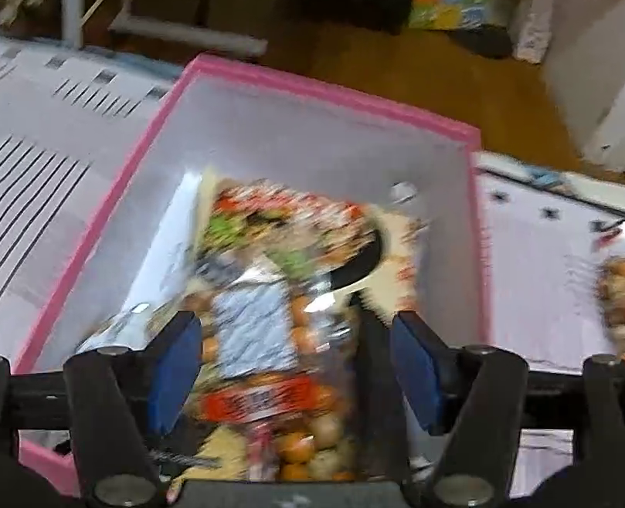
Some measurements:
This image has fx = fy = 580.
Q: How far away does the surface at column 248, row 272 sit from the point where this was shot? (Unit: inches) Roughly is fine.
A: 13 in
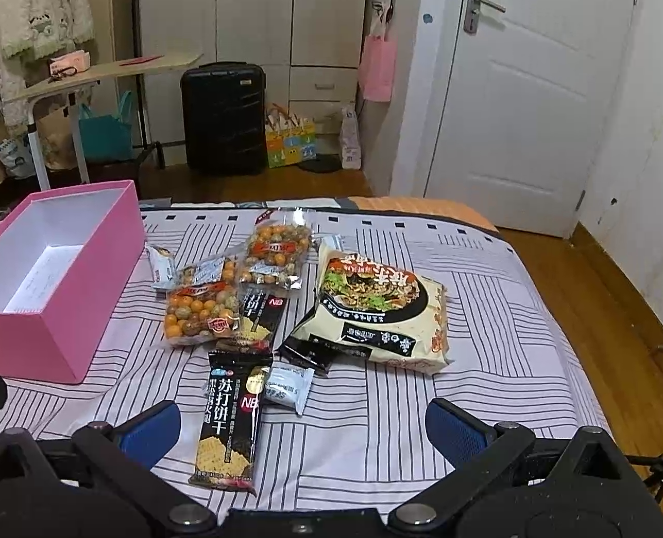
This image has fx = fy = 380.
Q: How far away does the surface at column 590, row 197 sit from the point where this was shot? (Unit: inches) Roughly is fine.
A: 60 in
